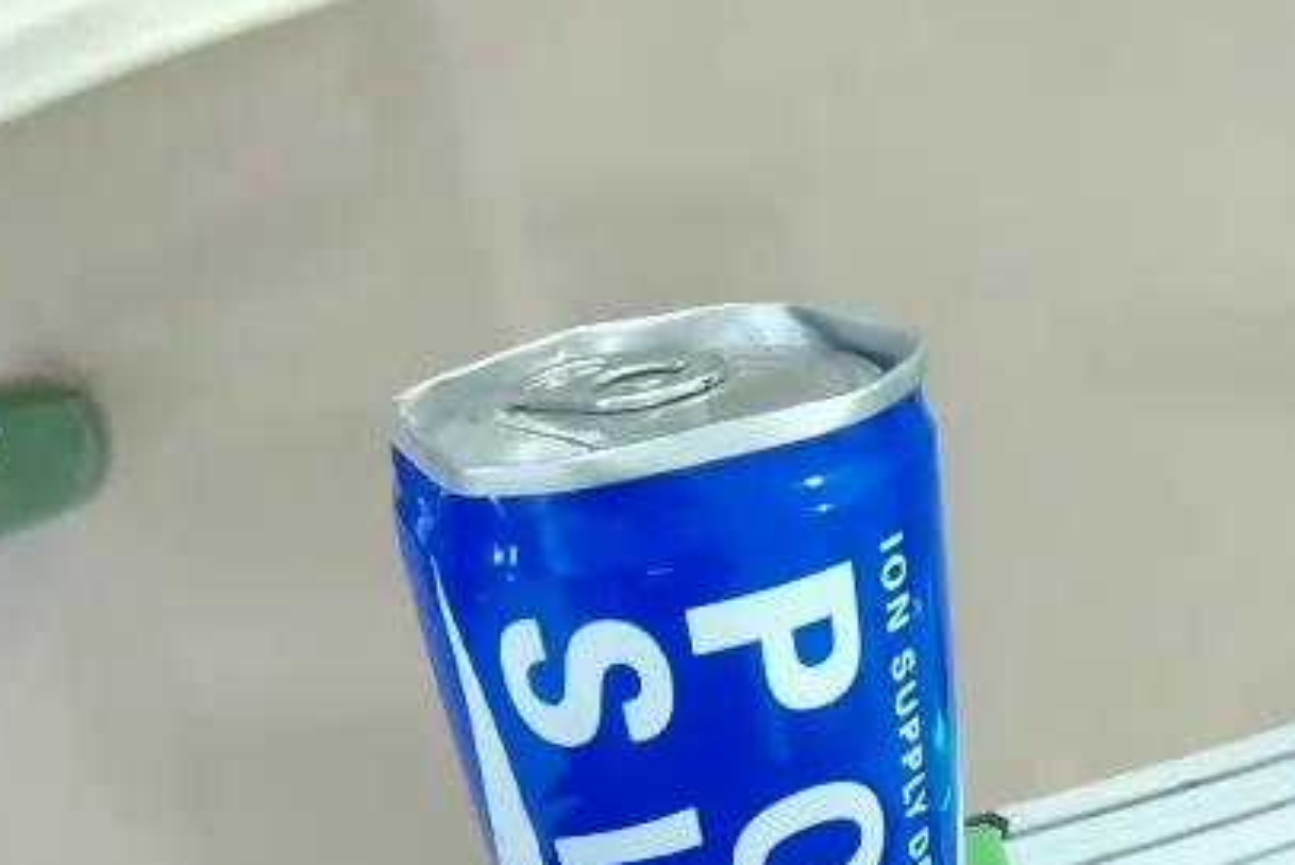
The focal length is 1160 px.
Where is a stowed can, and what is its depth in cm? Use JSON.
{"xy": [671, 521], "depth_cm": 9.2}
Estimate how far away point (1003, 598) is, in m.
0.424
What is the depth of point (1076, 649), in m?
0.432
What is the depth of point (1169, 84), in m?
0.384
